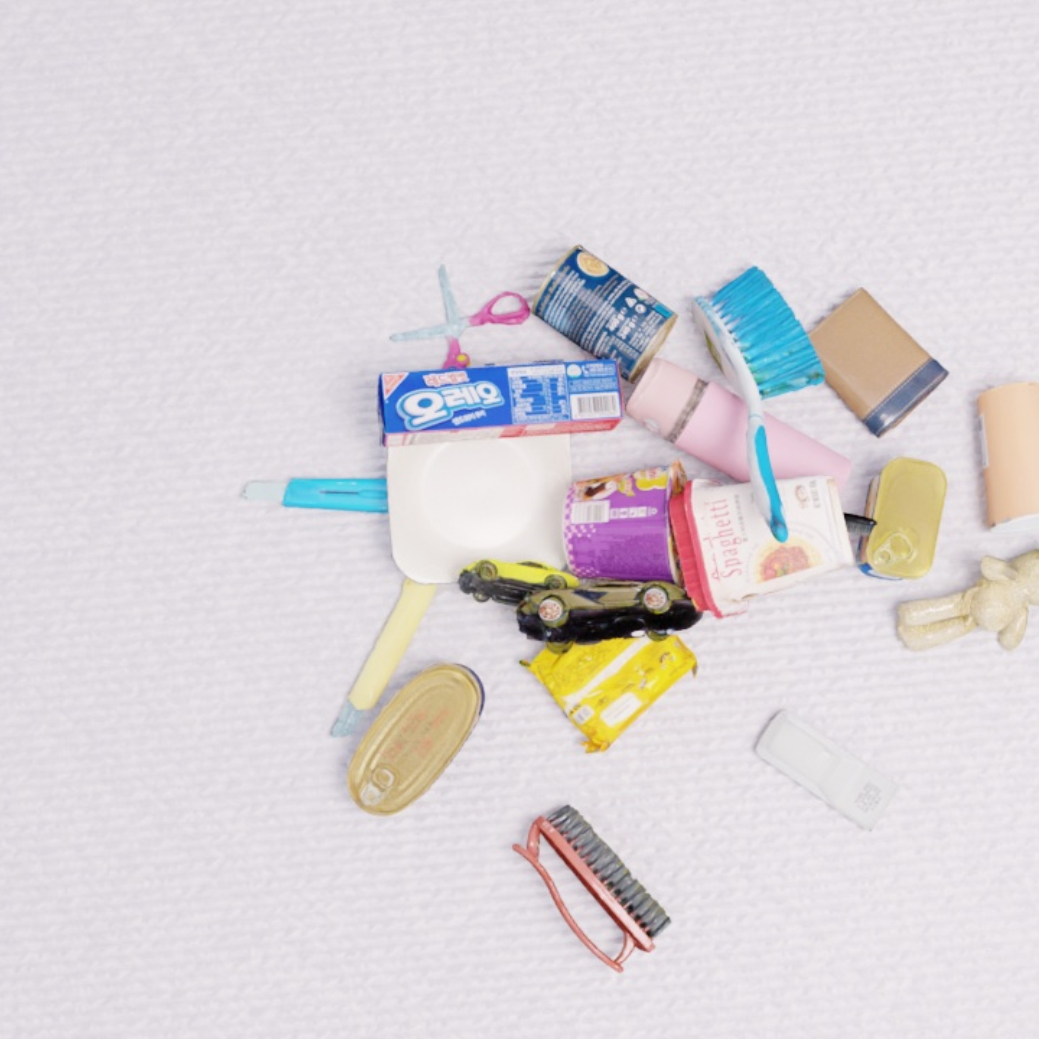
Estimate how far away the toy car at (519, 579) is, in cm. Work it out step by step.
Edges: (458, 579), (576, 586)
Actual size across the view ≈ 10.2 cm
Size in pixels = √((576 − 458)² + (586 − 579)²) = 118 px
Focal length ≈ 1320 px
Depth = focal length × actual size / size in pixels = 1320 × 10.2 / 118 = 114.1 cm
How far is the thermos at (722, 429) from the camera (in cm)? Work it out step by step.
Edges: (643, 373), (841, 485)
Actual size across the view ≈ 20.0 cm
Size in pixels = √((841 − 643)² + (485 − 373)²) = 227 px
Depth = focal length × actual size / size in pixels = 1320 × 20.0 / 227 = 116.3 cm
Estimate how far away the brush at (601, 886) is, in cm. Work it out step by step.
Edges: (535, 818), (649, 952)
Actual size across the view ≈ 15.1 cm
Size in pixels = √((649 − 535)² + (952 − 818)²) = 176 px
Depth = focal length × actual size / size in pixels = 1320 × 15.1 / 176 = 113.2 cm
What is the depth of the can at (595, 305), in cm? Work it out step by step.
Edges: (549, 275), (657, 352)
Actual size across the view ≈ 11.8 cm
Size in pixels = √((657 − 549)² + (352 − 275)²) = 133 px
Depth = focal length × actual size / size in pixels = 1320 × 11.8 / 133 = 117.1 cm
